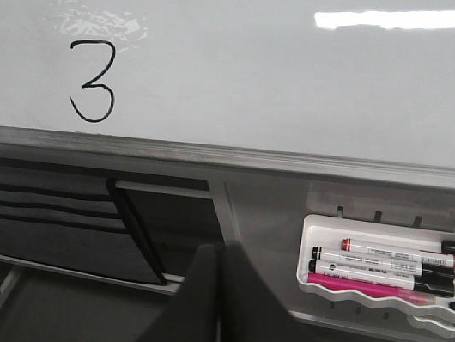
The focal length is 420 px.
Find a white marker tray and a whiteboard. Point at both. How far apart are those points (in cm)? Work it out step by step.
White marker tray: at (324, 231), depth ≈ 48.5 cm
Whiteboard: at (227, 61), depth ≈ 36.7 cm
Difference across the image ≈ 20.3 cm
Depth difference = 48.5 - 36.7 = 11.8 cm
Straight-line distance = sqrt(difference across the image^2 + depth difference^2) = sqrt(20.3^2 + 11.8^2) = 23.5 cm
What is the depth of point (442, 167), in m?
0.34
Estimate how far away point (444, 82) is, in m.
0.32
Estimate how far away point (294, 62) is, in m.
0.35
